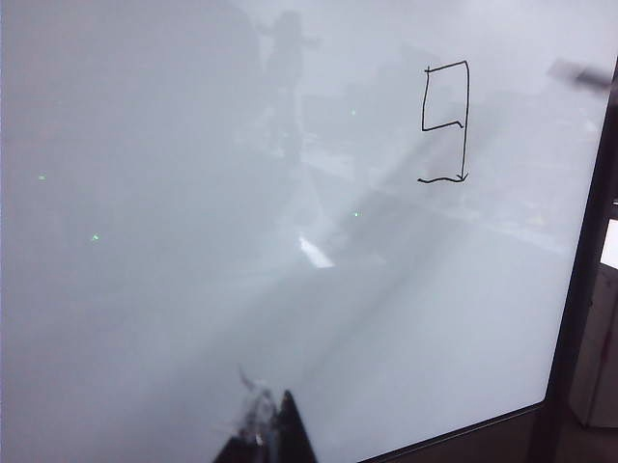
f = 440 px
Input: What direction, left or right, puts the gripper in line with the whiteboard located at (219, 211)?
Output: Left
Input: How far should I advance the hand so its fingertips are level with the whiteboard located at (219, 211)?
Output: Approx. 30.1cm
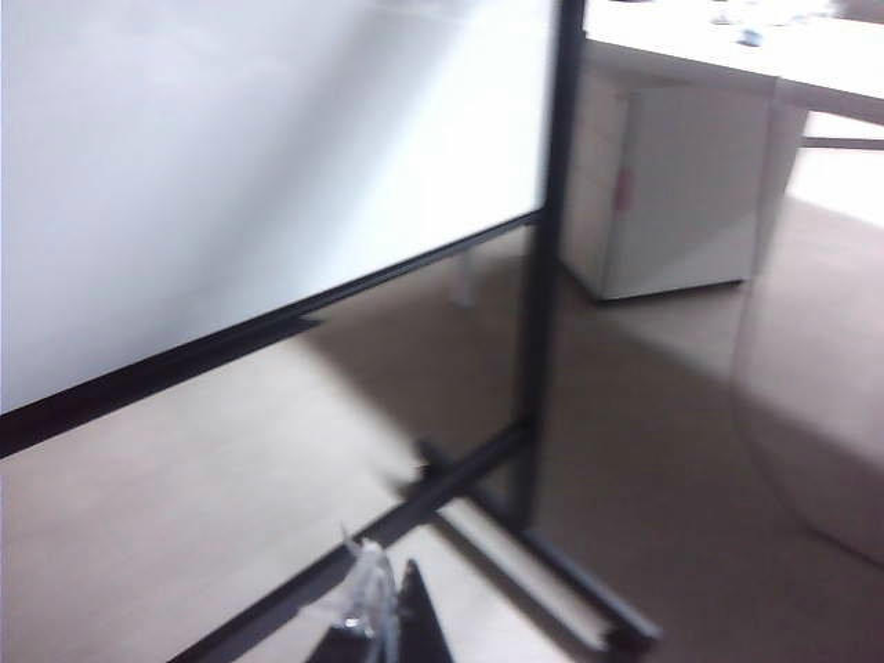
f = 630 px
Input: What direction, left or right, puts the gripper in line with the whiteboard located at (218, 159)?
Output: Left
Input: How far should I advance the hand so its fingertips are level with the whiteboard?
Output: Approx. 37.3cm
